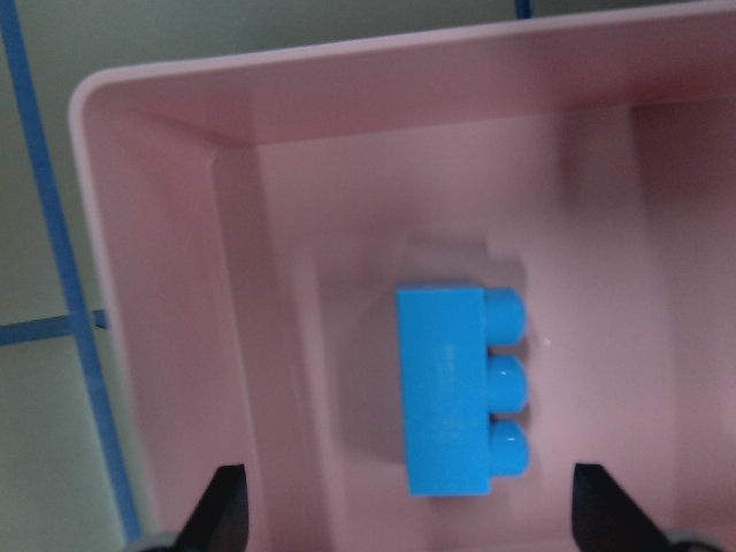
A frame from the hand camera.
The blue block at (455, 385) lies to the gripper's right.
Only counting the approach direction, the blue block at (455, 385) is forward of the fingertip plane by 91mm.
